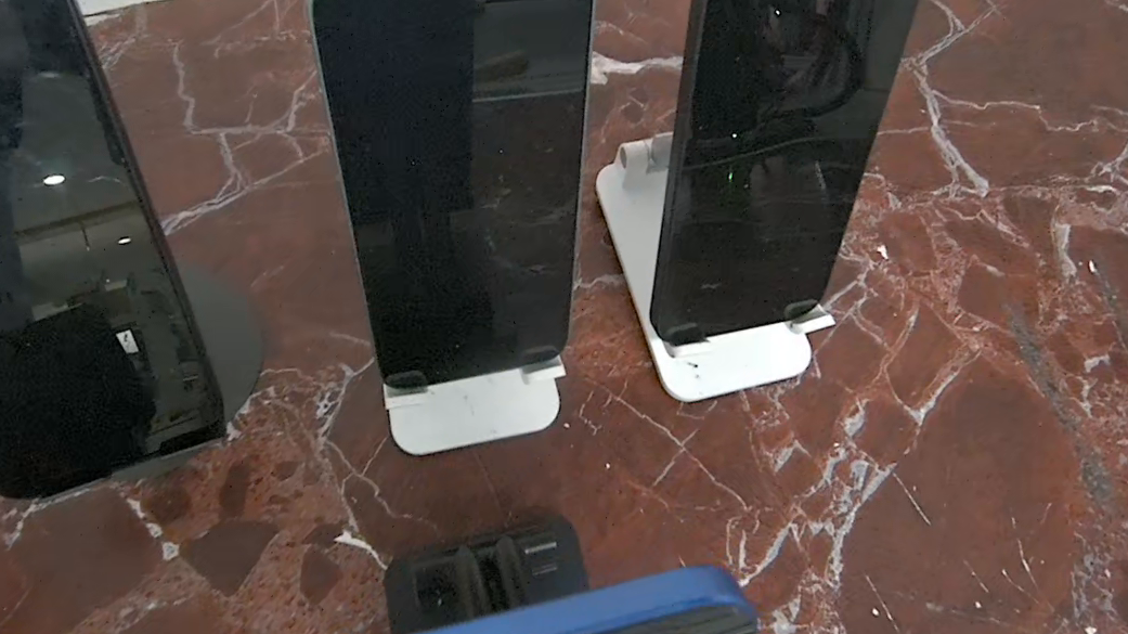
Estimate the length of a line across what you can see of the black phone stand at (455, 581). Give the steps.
Real span ≈ 7.0 cm
Opposite edges: (386, 598), (580, 552)
Span in the image = √((580 - 386)² + (598 - 552)²) = 199 px
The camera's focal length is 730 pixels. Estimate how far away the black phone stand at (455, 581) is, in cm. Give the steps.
Depth = focal length · real span / span in the image = 730 · 7.0 / 199 = 25.7 cm
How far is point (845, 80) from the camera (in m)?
0.23
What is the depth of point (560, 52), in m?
0.19
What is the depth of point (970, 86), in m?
0.40
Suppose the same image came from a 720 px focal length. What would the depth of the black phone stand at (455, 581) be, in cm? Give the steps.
Depth = focal length · real span / span in the image = 720 · 7.0 / 199 = 25.3 cm
